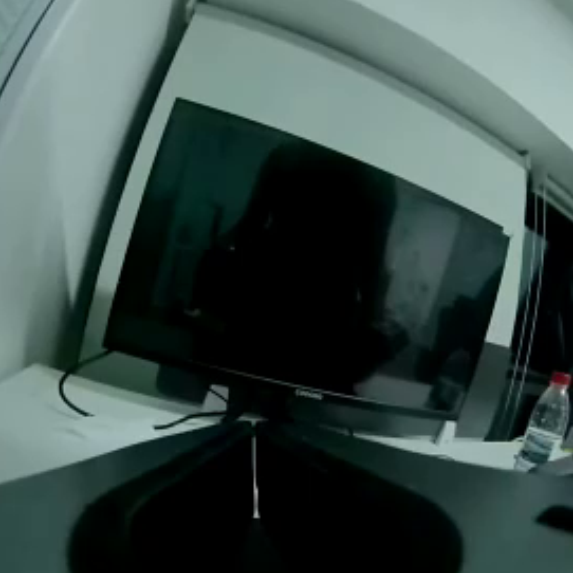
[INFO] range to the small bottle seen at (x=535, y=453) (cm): 37.1
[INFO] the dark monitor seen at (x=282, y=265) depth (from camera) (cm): 45.2
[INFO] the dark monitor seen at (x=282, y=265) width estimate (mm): 377
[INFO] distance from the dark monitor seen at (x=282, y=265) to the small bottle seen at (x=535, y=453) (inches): 20.3
